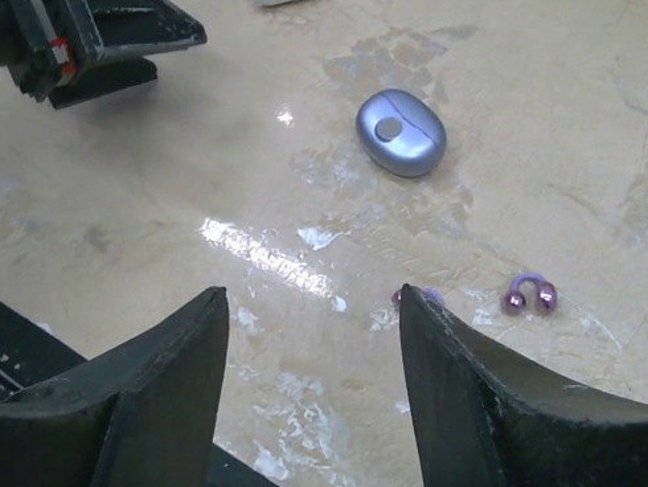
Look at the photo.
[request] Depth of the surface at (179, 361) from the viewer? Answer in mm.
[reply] The surface at (179, 361) sits about 99 mm away.
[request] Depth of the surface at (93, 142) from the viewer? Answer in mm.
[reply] The surface at (93, 142) sits about 399 mm away.
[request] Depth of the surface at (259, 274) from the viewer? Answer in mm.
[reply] The surface at (259, 274) sits about 338 mm away.
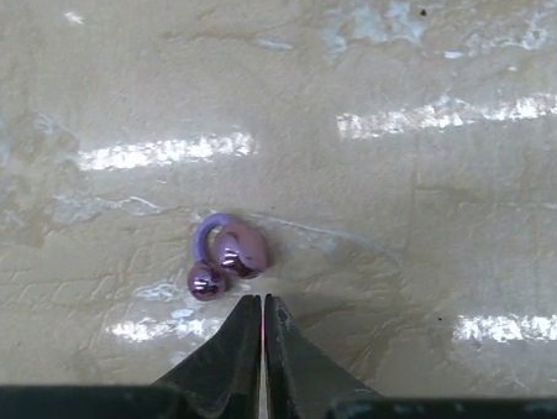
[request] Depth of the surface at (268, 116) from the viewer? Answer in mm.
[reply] The surface at (268, 116) sits about 157 mm away.
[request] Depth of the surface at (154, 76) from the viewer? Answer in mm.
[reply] The surface at (154, 76) sits about 167 mm away.
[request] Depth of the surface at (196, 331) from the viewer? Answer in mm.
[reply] The surface at (196, 331) sits about 166 mm away.
